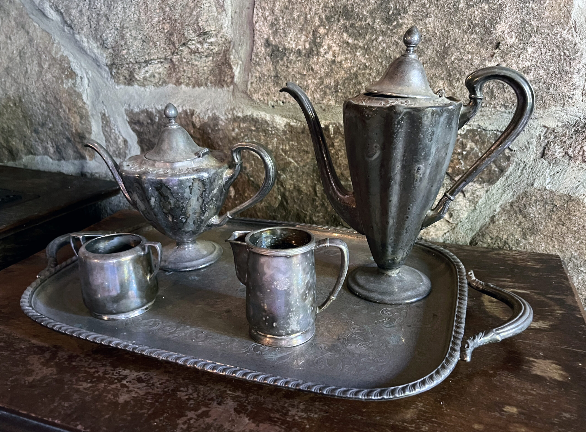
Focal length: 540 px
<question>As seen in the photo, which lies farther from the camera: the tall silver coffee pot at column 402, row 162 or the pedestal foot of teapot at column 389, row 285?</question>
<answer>The pedestal foot of teapot</answer>
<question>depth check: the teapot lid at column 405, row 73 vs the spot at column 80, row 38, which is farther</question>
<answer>The spot at column 80, row 38</answer>
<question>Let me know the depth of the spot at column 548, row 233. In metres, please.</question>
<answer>About 0.666m</answer>
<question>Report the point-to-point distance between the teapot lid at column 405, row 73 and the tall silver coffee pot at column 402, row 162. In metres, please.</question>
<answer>About 0.082m</answer>
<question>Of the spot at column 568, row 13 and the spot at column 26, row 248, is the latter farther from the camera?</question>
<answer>Yep</answer>
